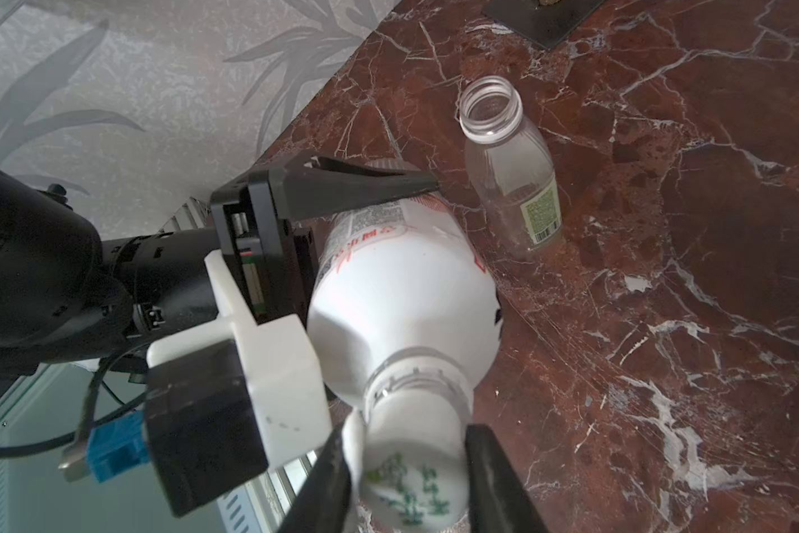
Q: What about the printed cap @ column 411, row 485, within 0.03 m of the jaw tips?
(A) No (B) Yes
A: (B) Yes
